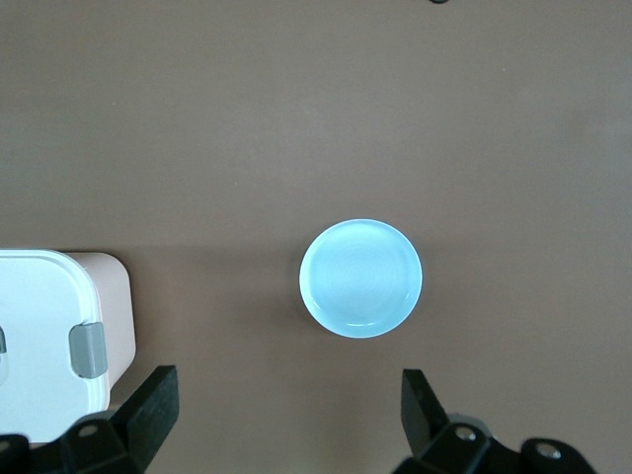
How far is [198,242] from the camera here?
22.89 inches

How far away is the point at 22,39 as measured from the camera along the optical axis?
0.541 meters

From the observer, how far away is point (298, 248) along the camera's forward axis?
1.914 ft

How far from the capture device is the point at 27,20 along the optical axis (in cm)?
53.8

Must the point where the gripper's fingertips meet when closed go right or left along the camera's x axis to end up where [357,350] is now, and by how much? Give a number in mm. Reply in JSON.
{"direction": "right", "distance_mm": 73}

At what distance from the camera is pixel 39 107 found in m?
0.554

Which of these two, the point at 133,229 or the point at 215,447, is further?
the point at 215,447

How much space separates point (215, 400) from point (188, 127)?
43.0 cm

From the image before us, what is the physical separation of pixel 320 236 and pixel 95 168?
351 mm

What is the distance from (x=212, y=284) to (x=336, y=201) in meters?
0.229

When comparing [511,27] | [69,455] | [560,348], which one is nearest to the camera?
[69,455]

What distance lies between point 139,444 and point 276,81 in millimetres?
519

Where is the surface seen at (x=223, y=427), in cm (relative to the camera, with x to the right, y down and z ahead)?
(-15.6, 31.0, 62.3)

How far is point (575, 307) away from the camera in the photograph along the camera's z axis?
59.6 cm

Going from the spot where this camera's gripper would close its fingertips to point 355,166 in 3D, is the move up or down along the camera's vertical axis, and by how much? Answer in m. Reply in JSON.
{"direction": "up", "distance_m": 0.167}

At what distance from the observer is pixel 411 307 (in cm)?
57.8

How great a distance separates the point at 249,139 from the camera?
56.0cm

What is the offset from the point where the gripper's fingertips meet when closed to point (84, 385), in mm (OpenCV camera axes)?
(-270, 117, 291)

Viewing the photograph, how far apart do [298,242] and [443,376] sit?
318mm

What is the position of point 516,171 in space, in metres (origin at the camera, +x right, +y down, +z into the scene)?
(0.296, -0.100, 0.567)

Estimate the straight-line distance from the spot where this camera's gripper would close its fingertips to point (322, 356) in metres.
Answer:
0.462

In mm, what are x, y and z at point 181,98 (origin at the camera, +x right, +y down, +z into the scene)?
(-199, -204, 552)

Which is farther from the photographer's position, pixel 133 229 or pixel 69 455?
pixel 133 229

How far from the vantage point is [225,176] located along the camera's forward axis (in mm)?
568

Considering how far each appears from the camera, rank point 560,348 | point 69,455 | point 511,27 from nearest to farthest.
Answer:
point 69,455 < point 511,27 < point 560,348

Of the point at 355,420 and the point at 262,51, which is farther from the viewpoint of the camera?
the point at 355,420

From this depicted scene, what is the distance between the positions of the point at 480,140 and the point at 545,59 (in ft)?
0.475
